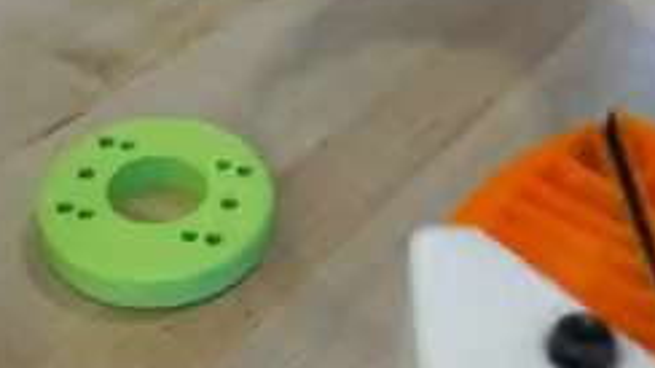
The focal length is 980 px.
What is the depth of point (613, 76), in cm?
48.7
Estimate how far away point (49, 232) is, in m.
0.352
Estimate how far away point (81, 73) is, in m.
0.454
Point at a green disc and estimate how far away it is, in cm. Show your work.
Pixel: (159, 192)
Endpoints: (38, 213), (272, 213)
Span in the image = 272 - 38 = 234 px
True span ≈ 8.5 cm
Depth = focal length · true span / span in the image = 980 · 8.5 / 234 = 35.6 cm
